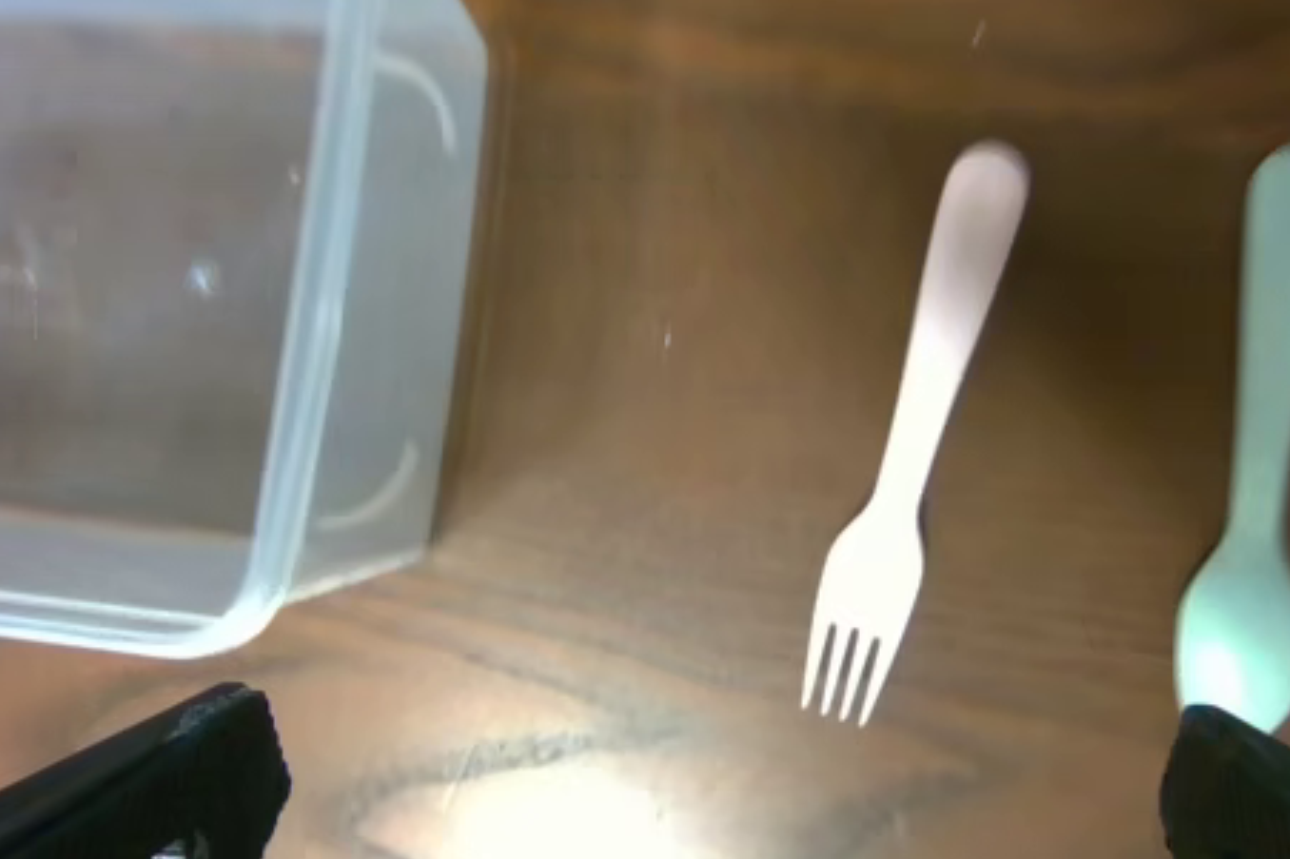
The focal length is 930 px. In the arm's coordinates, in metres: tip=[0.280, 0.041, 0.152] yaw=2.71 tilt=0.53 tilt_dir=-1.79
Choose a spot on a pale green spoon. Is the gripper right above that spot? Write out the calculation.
Pale green spoon: pixel (1245, 609)
Where the gripper would land: (784, 609)
Gap right in the image ≈ 0.119 m
Gap up in the image ≈ 0.002 m
Image right, in the arm's axes = (cos(yaw), sin(yaw)) = (cos(2.71), sin(2.71)) = (-0.908, 0.418)
Image up, in the arm's axes = (-sin(yaw), cos(yaw)) = (-0.418, -0.908)
Move = gap right × image right + gap up × image up = 0.119 × (-0.908, 0.418) + 0.002 × (-0.418, -0.908) = (-0.109, 0.048) m
Target = tip + move = (0.280, 0.041) + (-0.109, 0.048) = (0.171, 0.089) m
Length of the move = √((-0.109)² + 0.048²) = 0.119 m
Lined up (within 0.02 m)? 0.119 ≥ 0.02, so no
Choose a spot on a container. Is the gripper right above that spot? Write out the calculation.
Container: pixel (141, 112)
Where the gripper would land: (784, 609)
Gap right in the image ≈ -0.202 m
Gap up in the image ≈ 0.151 m
Image right, in the arm's axes = (cos(yaw), sin(yaw)) = (cos(2.71), sin(2.71)) = (-0.908, 0.418)
Image up, in the arm's axes = (-sin(yaw), cos(yaw)) = (-0.418, -0.908)
Move = gap right × image right + gap up × image up = -0.202 × (-0.908, 0.418) + 0.151 × (-0.418, -0.908) = (0.120, -0.222) m
Target = tip + move = (0.280, 0.041) + (0.120, -0.222) = (0.400, -0.181) m
Length of the move = √(0.120² + (-0.222)²) = 0.252 m
Lined up (within 0.02 m)? 0.252 ≥ 0.02, so no
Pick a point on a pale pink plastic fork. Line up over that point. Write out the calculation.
Pale pink plastic fork: pixel (877, 552)
Where the gripper would land: (784, 609)
Gap right in the image ≈ 0.026 m
Gap up in the image ≈ 0.016 m
Image right, in the arm's axes = (cos(yaw), sin(yaw)) = (cos(2.71), sin(2.71)) = (-0.908, 0.418)
Image up, in the arm's axes = (-sin(yaw), cos(yaw)) = (-0.418, -0.908)
Move = gap right × image right + gap up × image up = 0.026 × (-0.908, 0.418) + 0.016 × (-0.418, -0.908) = (-0.030, -0.004) m
Target = tip + move = (0.280, 0.041) + (-0.030, -0.004) = (0.250, 0.037) m
Length of the move = √((-0.030)² + (-0.004)²) = 0.030 m
Lined up to begin with (within 0.02 m)? 0.030 ≥ 0.02, so no
